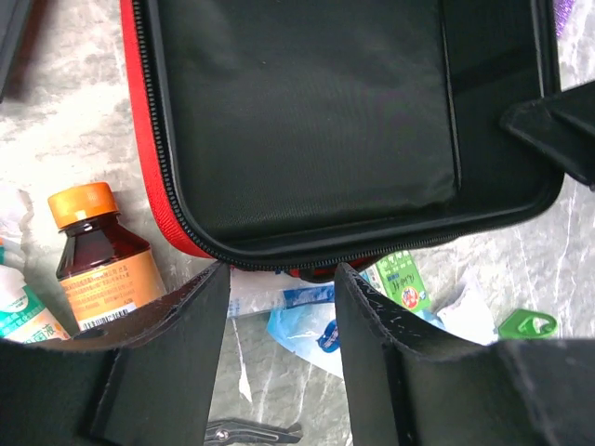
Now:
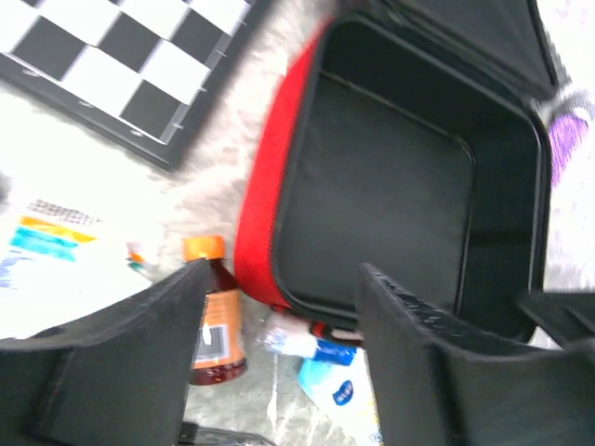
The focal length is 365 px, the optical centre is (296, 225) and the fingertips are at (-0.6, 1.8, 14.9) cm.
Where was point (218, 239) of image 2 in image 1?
[101, 188]
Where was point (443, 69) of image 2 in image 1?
out of view
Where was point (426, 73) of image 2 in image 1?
out of view
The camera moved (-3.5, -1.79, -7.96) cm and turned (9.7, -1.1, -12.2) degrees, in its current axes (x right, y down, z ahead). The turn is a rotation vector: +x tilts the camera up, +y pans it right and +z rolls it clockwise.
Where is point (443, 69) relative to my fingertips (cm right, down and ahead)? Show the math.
In image 1: out of view, so can't triangulate
Estimated depth ≈ 30.0 cm
Right of the camera ≈ 12.3 cm
Down from the camera ≈ -13.0 cm
Offset = (right, down, depth) - fingertips = (12.3, -13.0, 30.0) - (-0.6, 1.8, 14.9) = (12.9, -14.8, 15.1) cm
Would closing now pinch that exact spot? no
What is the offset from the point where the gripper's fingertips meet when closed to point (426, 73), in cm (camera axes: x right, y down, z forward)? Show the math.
In image 1: out of view, so can't triangulate
Estimated depth ≈ 30.9 cm
Right of the camera ≈ 11.1 cm
Down from the camera ≈ -13.0 cm
Offset = (right, down, depth) - fingertips = (11.1, -13.0, 30.9) - (-0.6, 1.8, 14.9) = (11.7, -14.8, 16.0) cm
Would closing now pinch that exact spot? no
